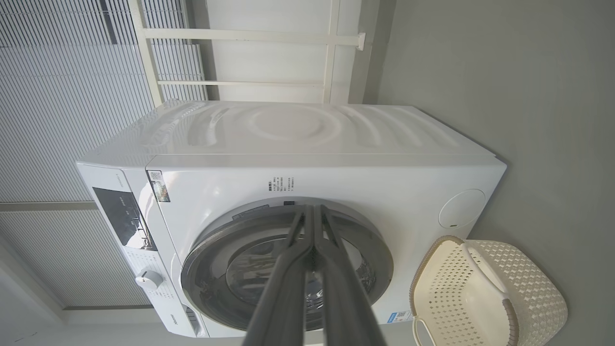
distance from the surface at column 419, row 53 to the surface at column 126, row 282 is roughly 8.8 feet
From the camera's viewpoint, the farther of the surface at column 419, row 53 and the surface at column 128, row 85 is the surface at column 128, row 85.
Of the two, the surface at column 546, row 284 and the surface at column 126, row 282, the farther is the surface at column 126, row 282.
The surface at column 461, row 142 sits 1.8 feet from the camera.
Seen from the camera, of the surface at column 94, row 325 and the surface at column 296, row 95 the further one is the surface at column 94, row 325.
